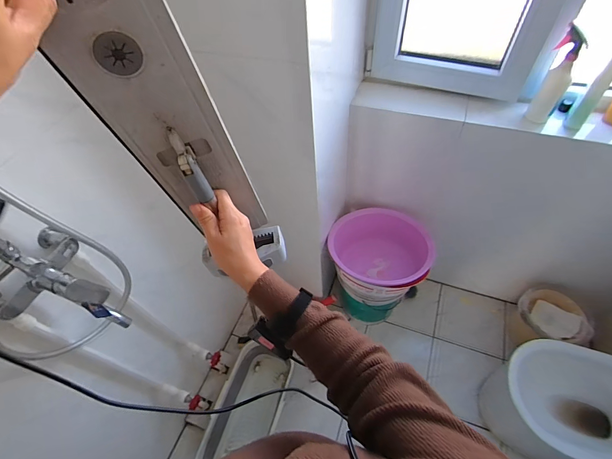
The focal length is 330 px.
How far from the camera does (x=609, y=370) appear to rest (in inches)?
42.39

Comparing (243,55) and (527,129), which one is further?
(527,129)

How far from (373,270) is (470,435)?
101.8 centimetres

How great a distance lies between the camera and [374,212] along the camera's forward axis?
4.294 ft

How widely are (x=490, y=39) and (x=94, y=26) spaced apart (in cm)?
103.3

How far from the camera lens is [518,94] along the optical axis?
95.9cm

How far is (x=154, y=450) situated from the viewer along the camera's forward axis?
3.950ft

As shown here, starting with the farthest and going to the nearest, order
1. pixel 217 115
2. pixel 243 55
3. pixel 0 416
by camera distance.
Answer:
pixel 0 416 → pixel 243 55 → pixel 217 115

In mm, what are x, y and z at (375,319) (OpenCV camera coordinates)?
(330, 430, 1572)

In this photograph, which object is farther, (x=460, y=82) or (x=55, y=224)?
(x=460, y=82)

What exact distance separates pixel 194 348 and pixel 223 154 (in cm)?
92.7

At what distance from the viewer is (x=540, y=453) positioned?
1.153 metres

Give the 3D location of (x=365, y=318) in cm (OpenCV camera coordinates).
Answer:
(28.0, 42.3, 156.3)

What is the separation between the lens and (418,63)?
1087 mm

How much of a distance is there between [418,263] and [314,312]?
0.948 m

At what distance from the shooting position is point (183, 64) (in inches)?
13.11

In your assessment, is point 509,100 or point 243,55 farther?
point 509,100

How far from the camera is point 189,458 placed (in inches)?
51.33

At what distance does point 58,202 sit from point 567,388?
1.611 meters

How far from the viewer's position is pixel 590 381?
1098 millimetres

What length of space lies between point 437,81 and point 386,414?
1081mm

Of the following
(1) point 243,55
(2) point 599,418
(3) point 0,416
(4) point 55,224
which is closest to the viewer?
(4) point 55,224

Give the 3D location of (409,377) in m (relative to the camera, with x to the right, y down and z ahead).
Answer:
(0.124, 0.176, 0.392)
